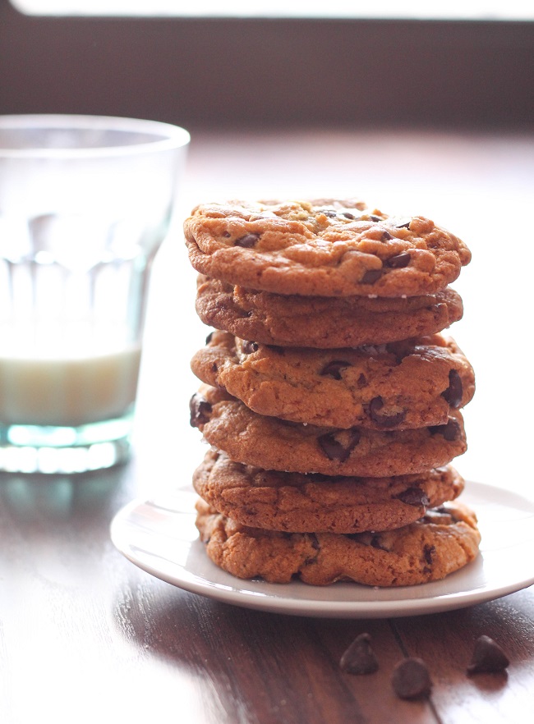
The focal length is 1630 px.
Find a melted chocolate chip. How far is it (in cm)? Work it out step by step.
Location: (338, 446)
Opposite edges: (321, 449), (359, 439)
Size in the image = sqrt((359 - 321)^2 + (449 - 439)^2) = 39 px
Physical size ≈ 1.0 cm
Distance = focal length * physical size / size in the image = 1630 * 1.0 / 39 = 41.8 cm
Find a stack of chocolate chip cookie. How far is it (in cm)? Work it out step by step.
Location: (329, 393)
Opposite edges: (306, 203), (352, 580)
Size in the image = sqrt((352 - 306)^2 + (580 - 203)^2) = 380 px
Physical size ≈ 10.0 cm
Distance = focal length * physical size / size in the image = 1630 * 10.0 / 380 = 42.9 cm
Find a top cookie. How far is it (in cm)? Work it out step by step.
Location: (322, 249)
Opposite edges: (186, 236), (470, 258)
Size in the image = sqrt((470 - 186)^2 + (258 - 236)^2) = 285 px
Physical size ≈ 7.3 cm
Distance = focal length * physical size / size in the image = 1630 * 7.3 / 285 = 41.8 cm
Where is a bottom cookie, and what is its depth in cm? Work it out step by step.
Location: (344, 552)
Opposite edges: (206, 549), (477, 549)
Size in the image = 477 - 206 = 271 px
Physical size ≈ 7.2 cm
Distance = focal length * physical size / size in the image = 1630 * 7.2 / 271 = 43.3 cm
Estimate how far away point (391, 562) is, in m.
0.426
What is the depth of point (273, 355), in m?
0.426
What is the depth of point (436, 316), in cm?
42.2
